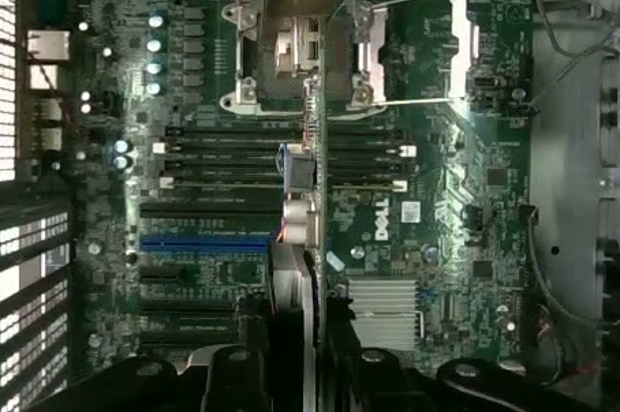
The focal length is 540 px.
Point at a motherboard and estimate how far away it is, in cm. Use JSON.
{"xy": [187, 130], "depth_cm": 33.0}
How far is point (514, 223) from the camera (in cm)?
33.4
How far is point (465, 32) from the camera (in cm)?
28.3
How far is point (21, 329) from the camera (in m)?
0.26
